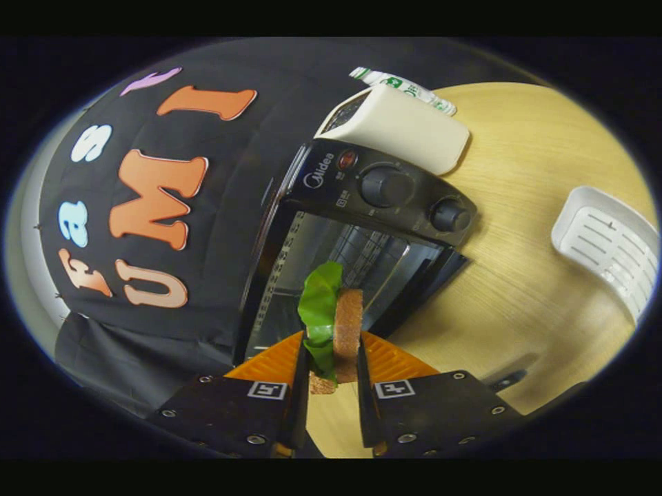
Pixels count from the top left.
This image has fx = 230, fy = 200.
The estimated depth of the oven @ [367, 207] from the camera is 153 mm.
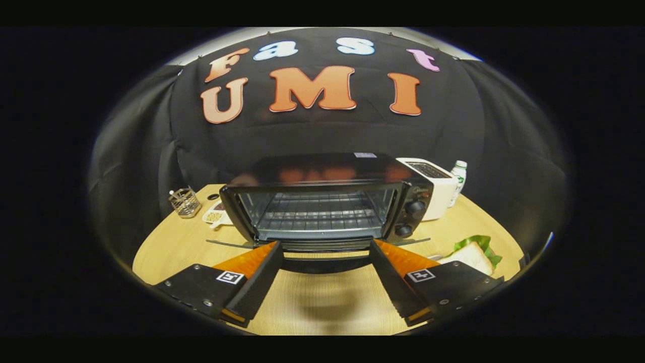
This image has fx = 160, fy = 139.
The estimated depth of the spot at [306, 85] from the camera is 610 mm.
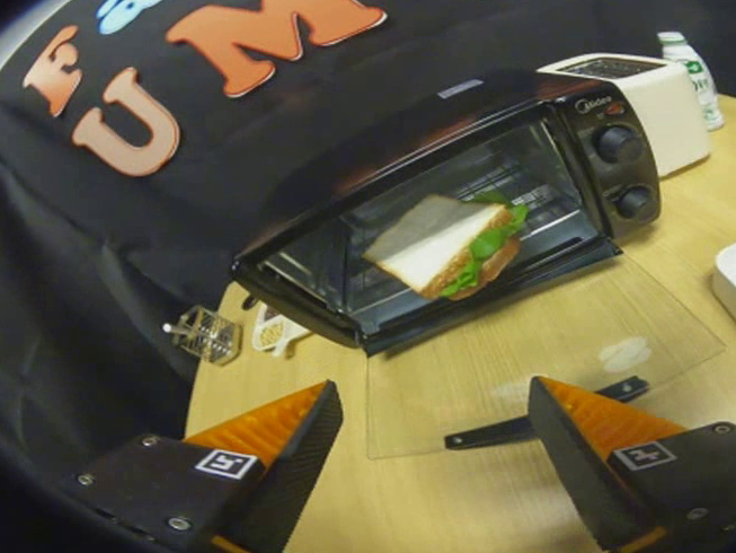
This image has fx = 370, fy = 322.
The estimated depth of the spot at [443, 148] from the camera is 237 mm.
